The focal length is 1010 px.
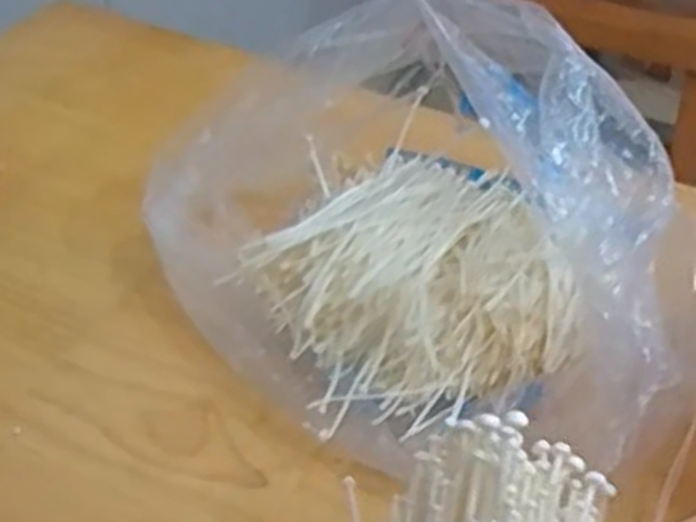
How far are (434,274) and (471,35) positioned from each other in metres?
0.13

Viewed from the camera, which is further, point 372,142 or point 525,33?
point 372,142

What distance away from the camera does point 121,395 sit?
50.1 cm

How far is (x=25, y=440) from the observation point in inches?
18.59

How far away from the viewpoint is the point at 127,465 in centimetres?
46.8

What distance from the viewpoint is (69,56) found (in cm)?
77.8

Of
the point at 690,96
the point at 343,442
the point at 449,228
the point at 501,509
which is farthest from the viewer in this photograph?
the point at 690,96

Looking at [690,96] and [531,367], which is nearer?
[531,367]

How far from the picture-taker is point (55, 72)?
0.75m

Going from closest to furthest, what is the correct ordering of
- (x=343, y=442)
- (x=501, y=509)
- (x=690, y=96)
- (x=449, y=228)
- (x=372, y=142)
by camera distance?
(x=501, y=509), (x=343, y=442), (x=449, y=228), (x=372, y=142), (x=690, y=96)

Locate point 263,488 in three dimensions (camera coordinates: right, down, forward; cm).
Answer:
(-3.9, 10.5, 46.7)

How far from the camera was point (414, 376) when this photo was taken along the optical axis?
0.48 meters

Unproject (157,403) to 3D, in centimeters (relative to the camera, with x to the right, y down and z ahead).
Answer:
(-9.5, 7.1, 50.0)

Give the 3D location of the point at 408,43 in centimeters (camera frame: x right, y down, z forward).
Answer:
(3.3, -12.1, 56.0)

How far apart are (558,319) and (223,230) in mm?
202

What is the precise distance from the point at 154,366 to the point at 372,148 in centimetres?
20.3

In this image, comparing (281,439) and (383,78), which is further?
(383,78)

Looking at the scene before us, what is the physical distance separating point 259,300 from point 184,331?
0.180ft

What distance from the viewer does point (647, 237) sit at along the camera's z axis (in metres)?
0.45

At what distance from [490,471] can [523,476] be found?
14 millimetres

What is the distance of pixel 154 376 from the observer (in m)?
0.51

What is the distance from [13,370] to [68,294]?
0.07 metres

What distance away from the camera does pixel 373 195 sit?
0.54 m
